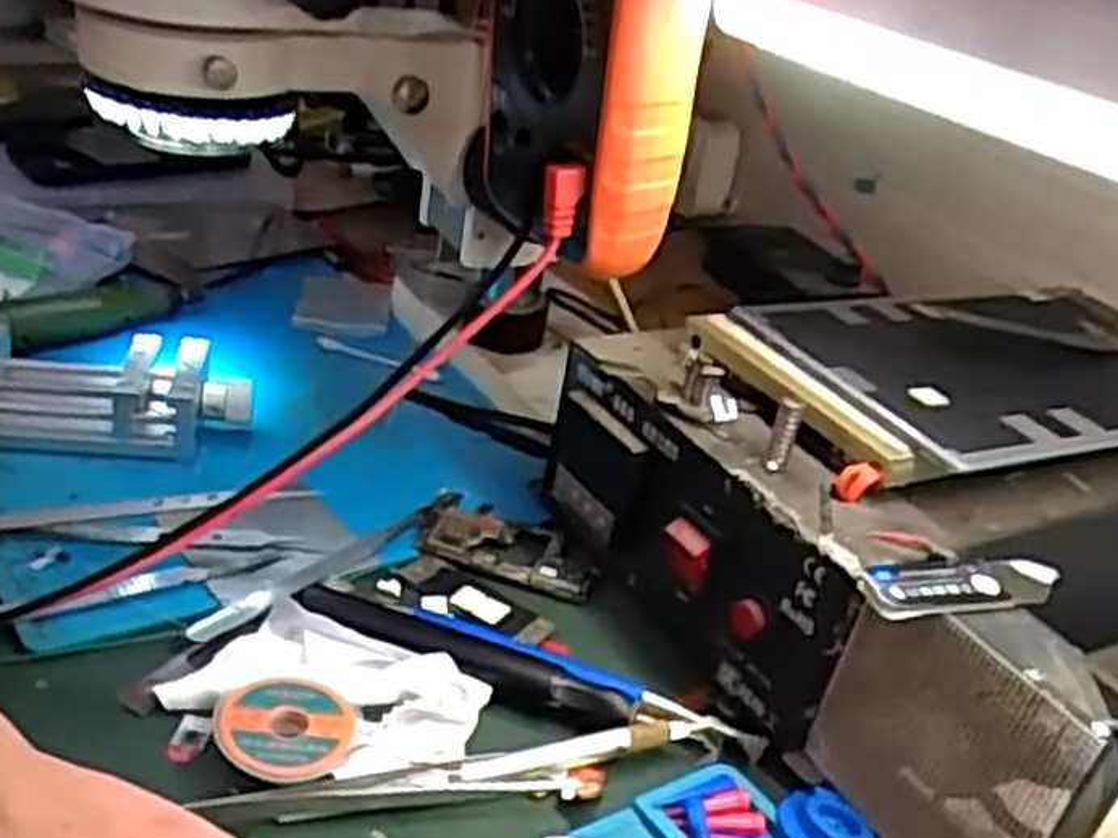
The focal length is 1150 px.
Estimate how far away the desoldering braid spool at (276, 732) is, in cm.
36.4
